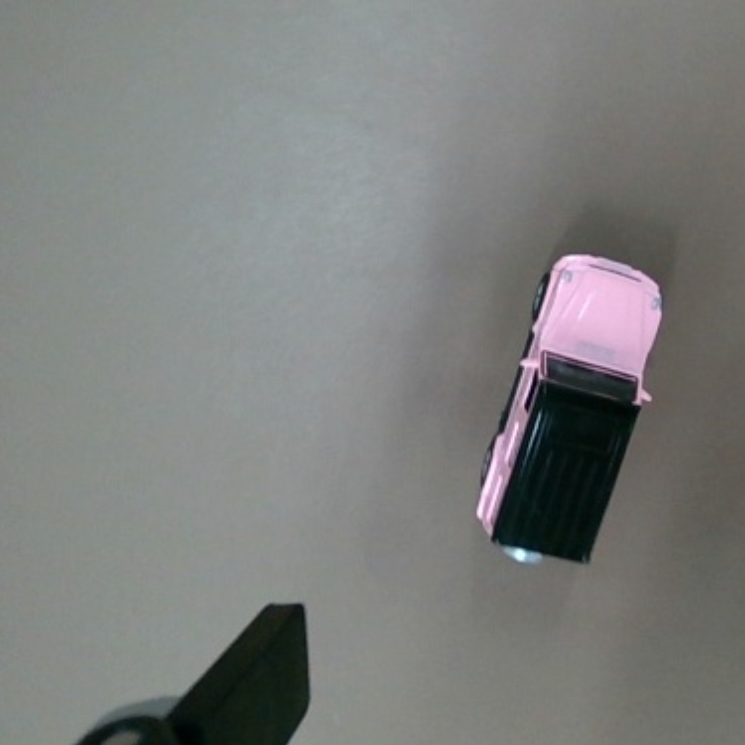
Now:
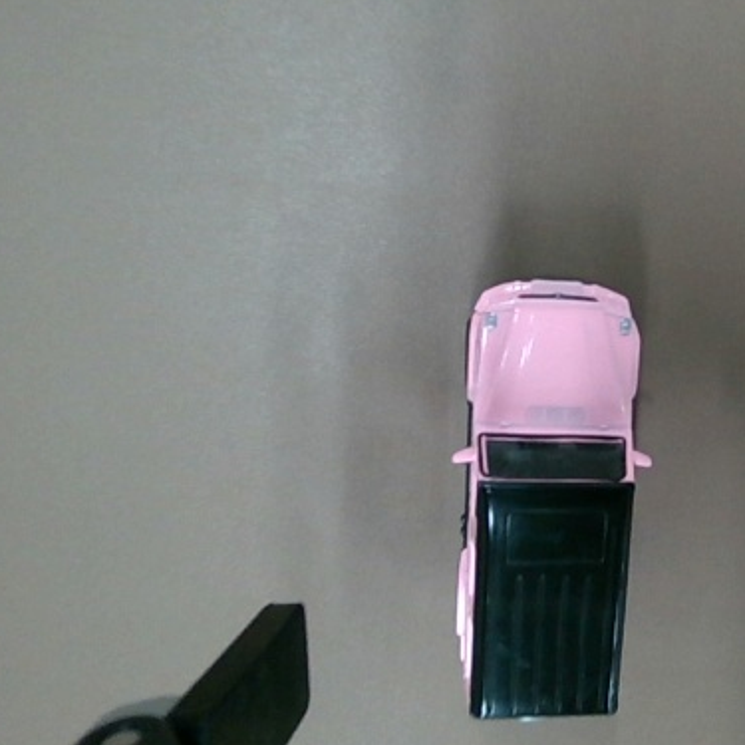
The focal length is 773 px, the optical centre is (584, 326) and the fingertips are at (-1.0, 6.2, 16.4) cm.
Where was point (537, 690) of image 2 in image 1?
[541, 532]
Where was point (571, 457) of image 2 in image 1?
[599, 382]
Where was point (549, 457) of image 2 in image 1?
[585, 378]
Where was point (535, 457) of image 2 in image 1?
[576, 375]
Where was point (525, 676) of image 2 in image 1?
[535, 520]
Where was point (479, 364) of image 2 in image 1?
[552, 304]
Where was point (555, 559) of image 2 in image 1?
[577, 444]
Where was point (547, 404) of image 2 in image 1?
[592, 342]
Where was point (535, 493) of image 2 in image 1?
[574, 397]
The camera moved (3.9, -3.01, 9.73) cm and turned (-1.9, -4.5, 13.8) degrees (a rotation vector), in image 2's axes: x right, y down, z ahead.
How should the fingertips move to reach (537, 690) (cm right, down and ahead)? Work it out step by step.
Match in image 1: (541, 532)
Lens distortion: small
With the camera's turn undone = (541, 532) rotated by (1.9, 4.5, -13.8) degrees = (648, 502)
Disparity in y = 502 - 690 = -188 px
Pixels from centre = 502 - 326 = 176 px
Depth = (focal length * move down - pixels from centre * move ahead) / disparity = (773 * (-3.01) - 176 * 9.73) / (-188) = (-2326.73 - 1712.48) / (-188) = -4039.21 / (-188) = 21.5 cm
Right of the camera = (x - centre x) * depth / focal length = (537 - 584) * 21.5 / 773 = -1.3 cm
Down from the camera = (y - centre y) * depth / focal length = (690 - 326) * 21.5 / 773 = 10.1 cm
Offset = (right, down, depth) - fingertips = (-1.3, 10.1, 21.5) - (-1.0, 6.2, 16.4) = (-0.3, 3.9, 5.1) cm
Would the fingertips close on that exact spot? no
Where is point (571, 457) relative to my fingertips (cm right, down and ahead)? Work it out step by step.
Match in image 1: (599, 382)
Lens distortion: small
With the camera's turn undone = (599, 382) rotated by (1.9, 4.5, -13.8) degrees = (669, 344)
Disparity in y = 344 - 457 = -113 px
Pixels from centre = 344 - 326 = 18 px
Depth = (focal length * move down - pixels from centre * move ahead) / disparity = (773 * (-3.01) - 18 * 9.73) / (-113) = (-2326.73 - 175.14) / (-113) = -2501.87 / (-113) = 22.1 cm
Right of the camera = (x - centre x) * depth / focal length = (571 - 584) * 22.1 / 773 = -0.4 cm
Down from the camera = (y - centre y) * depth / focal length = (457 - 326) * 22.1 / 773 = 3.7 cm
Offset = (right, down, depth) - fingertips = (-0.4, 3.7, 22.1) - (-1.0, 6.2, 16.4) = (0.6, -2.5, 5.7) cm
Would the fingertips close on that exact spot? no
